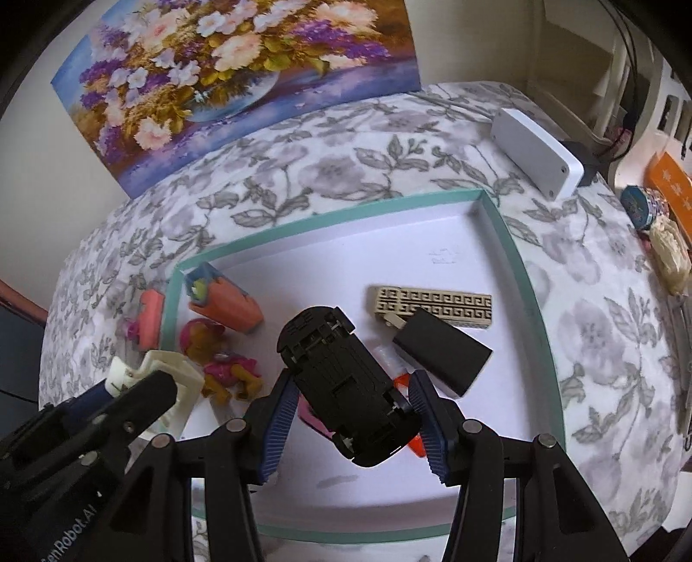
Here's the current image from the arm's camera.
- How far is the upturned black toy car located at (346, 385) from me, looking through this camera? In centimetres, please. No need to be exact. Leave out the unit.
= 10
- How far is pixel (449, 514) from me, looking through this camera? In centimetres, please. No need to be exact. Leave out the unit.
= 13
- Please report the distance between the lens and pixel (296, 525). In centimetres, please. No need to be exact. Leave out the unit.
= 14
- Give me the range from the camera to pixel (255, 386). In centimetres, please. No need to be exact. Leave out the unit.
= 17
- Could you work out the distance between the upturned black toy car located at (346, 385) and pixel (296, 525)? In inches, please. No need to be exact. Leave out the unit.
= 5
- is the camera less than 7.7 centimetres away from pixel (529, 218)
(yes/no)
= No
